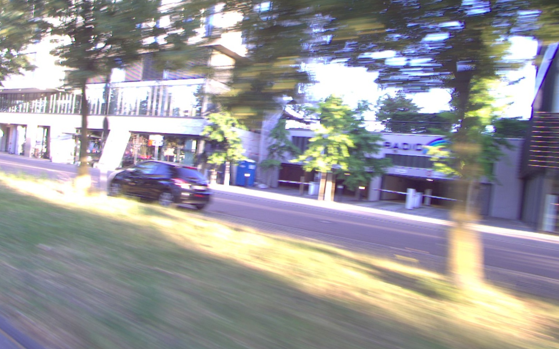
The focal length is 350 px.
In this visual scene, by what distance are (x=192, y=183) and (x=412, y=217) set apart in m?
11.3

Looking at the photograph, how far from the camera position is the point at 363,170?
83.0ft

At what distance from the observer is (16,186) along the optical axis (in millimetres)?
11711

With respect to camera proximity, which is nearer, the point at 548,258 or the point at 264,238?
the point at 264,238

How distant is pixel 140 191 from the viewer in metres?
11.5

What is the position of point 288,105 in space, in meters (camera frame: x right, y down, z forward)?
(0.14, -1.01, 5.40)

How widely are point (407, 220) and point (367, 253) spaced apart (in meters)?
9.20

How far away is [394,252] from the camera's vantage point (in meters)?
8.47

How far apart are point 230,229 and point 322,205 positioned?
11131 mm

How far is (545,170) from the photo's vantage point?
15284 millimetres

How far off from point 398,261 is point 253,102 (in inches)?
161

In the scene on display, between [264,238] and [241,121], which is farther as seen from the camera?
[264,238]

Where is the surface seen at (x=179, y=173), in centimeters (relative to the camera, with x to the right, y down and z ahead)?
(-314, -3, 1108)

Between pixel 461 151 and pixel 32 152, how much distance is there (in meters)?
43.1

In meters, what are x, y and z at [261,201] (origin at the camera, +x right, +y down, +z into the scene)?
(-0.88, 1.32, 17.76)

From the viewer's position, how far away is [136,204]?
10796 millimetres

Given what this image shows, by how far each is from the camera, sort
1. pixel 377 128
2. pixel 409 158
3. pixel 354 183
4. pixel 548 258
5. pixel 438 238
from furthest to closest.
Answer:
pixel 377 128 → pixel 409 158 → pixel 354 183 → pixel 438 238 → pixel 548 258

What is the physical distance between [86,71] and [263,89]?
682 cm

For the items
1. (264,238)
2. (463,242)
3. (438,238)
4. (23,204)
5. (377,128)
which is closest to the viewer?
(463,242)

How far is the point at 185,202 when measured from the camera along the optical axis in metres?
10.9

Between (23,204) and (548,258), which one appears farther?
(548,258)

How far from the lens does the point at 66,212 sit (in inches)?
313

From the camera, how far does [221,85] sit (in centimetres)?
623
